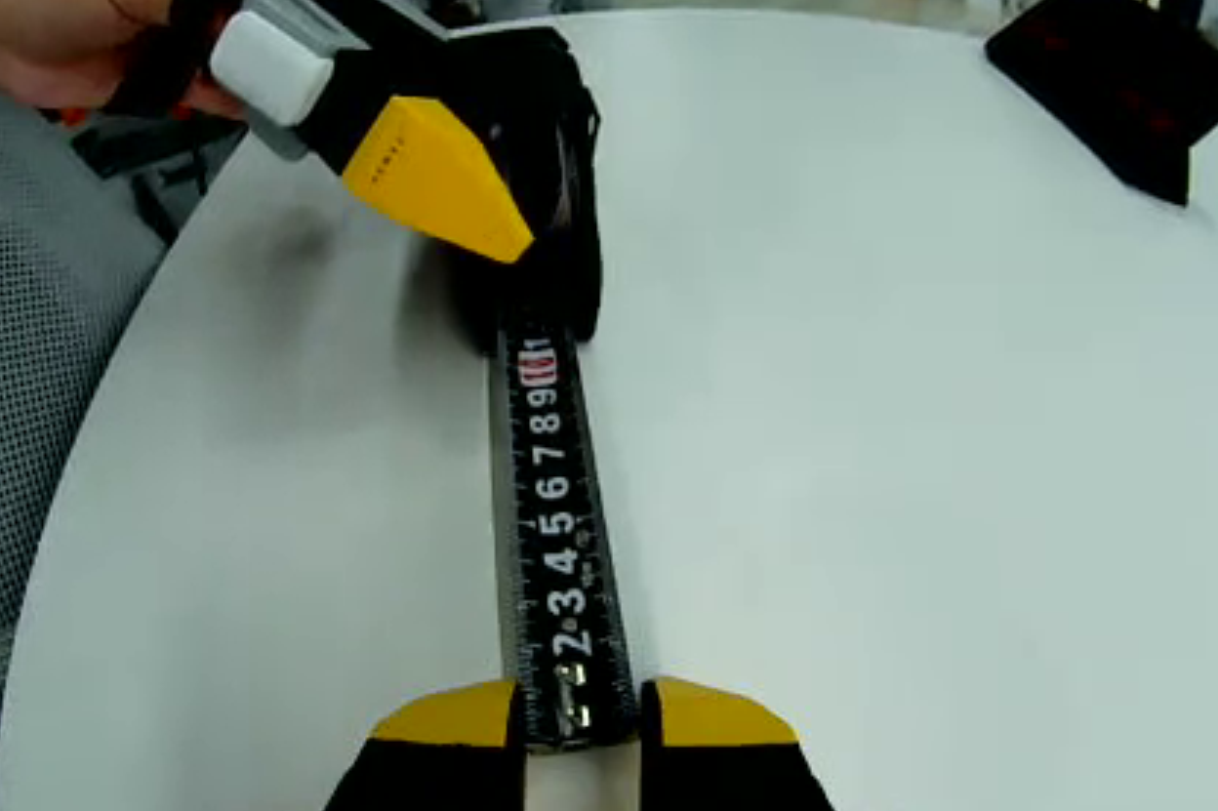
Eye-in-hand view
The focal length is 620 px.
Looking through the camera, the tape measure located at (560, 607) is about 11.8 centimeters away.
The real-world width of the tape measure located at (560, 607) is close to 2.3 centimeters.
